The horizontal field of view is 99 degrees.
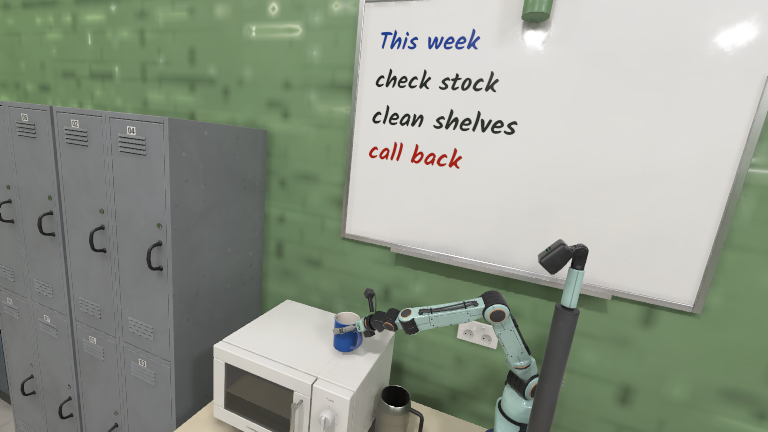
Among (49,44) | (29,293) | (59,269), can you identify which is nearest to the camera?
(59,269)

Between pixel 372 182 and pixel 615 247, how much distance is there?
2.747 feet

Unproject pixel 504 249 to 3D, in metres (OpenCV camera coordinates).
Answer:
(0.418, 0.116, 1.140)

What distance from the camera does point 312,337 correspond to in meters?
1.076

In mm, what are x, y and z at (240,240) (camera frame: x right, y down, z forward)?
(-607, 104, 1392)

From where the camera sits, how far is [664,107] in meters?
0.926

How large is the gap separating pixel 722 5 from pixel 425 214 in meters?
0.975

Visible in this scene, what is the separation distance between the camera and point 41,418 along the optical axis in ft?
5.362

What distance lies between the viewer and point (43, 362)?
60.49 inches

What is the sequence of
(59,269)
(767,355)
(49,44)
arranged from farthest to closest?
(49,44) > (59,269) > (767,355)

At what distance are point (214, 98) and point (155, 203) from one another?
64.5 cm

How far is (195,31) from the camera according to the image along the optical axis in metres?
1.487

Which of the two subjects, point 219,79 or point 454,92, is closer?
point 454,92

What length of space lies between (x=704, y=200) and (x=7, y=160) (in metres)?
2.530

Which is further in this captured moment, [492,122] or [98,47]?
[98,47]

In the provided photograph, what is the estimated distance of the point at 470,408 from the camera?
50.75 inches

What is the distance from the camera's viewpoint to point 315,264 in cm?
144.7

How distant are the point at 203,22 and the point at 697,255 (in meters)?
2.033

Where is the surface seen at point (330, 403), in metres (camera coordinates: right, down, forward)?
(-0.140, 0.490, 0.860)

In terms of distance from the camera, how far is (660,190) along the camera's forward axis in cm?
95.9

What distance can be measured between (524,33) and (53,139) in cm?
172.8

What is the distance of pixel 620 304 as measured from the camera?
1.050 m

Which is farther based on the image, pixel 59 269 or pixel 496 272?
pixel 59 269
